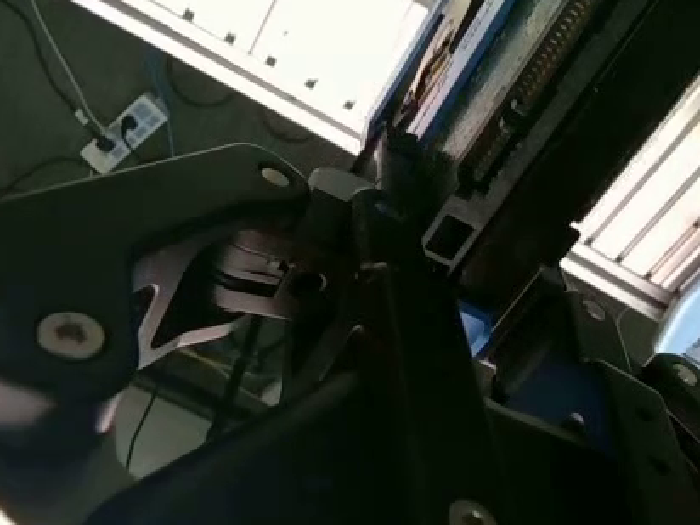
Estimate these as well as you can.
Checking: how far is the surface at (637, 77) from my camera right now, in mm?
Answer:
approximately 108 millimetres
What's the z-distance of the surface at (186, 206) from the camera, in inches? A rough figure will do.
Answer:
approximately 4 inches
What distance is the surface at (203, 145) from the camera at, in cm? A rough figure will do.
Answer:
approximately 159 centimetres
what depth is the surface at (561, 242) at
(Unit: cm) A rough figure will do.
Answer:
approximately 13 centimetres
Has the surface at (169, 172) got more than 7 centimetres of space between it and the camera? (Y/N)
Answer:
Y
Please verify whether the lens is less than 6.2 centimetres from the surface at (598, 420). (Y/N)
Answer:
N
